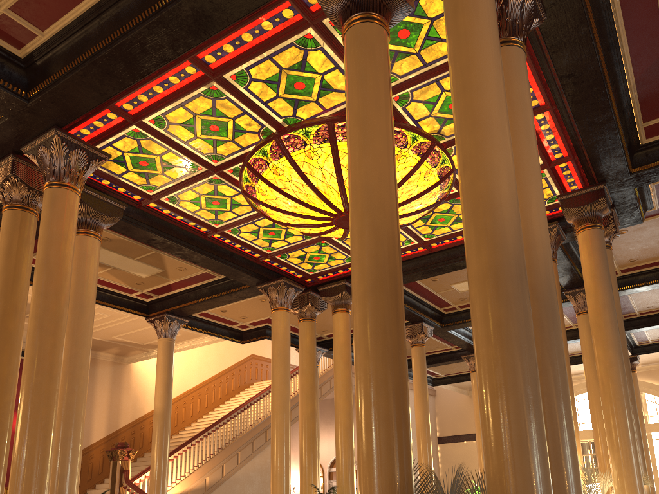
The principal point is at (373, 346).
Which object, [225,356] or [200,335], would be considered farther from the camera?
[225,356]

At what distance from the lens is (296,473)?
22.8 metres

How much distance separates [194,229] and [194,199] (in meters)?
0.95

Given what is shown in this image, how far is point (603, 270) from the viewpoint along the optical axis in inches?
300

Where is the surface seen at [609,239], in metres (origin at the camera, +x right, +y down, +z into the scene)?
(3.57, -1.63, 8.53)

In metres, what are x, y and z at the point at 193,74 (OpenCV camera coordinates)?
(-1.88, -2.78, 5.73)

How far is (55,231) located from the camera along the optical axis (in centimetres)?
594

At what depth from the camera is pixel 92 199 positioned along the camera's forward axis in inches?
282

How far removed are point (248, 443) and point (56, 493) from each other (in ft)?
30.5

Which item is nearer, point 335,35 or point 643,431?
point 335,35

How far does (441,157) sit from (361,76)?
3312mm

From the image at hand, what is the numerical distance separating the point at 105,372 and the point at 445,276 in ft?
35.0

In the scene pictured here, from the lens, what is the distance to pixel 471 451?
25.8 meters

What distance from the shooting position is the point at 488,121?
3452 mm

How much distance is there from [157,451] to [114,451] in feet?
4.14

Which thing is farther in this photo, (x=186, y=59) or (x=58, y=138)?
(x=58, y=138)

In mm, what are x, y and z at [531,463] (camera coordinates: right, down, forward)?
(839, 613, 2934)

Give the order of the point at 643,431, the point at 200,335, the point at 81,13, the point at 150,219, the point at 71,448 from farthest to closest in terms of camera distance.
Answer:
1. the point at 643,431
2. the point at 200,335
3. the point at 150,219
4. the point at 71,448
5. the point at 81,13

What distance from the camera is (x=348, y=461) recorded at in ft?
33.0

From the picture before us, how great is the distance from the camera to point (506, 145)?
136 inches

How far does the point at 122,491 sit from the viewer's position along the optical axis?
470 inches

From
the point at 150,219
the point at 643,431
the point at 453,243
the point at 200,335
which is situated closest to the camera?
the point at 150,219

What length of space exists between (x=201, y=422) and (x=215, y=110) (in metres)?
13.9
